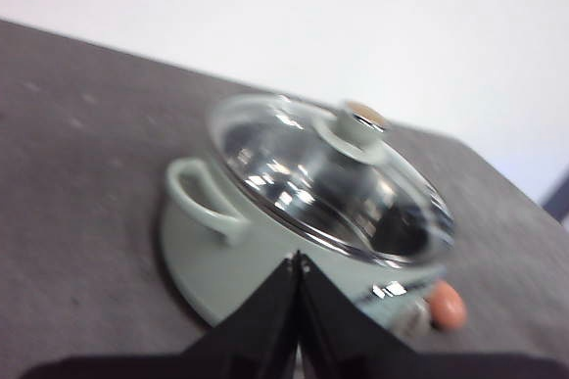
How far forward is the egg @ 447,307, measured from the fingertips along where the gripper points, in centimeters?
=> Estimated 29.5 cm.
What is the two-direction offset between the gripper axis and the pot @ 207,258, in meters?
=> The in-plane displacement from the gripper axis to the pot @ 207,258 amounts to 0.066 m to the left and 0.095 m down.
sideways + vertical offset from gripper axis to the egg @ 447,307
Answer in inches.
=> It's 6.5 in to the right and 9.1 in down in the gripper's frame.
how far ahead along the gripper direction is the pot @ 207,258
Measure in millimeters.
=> Around 169 mm forward.
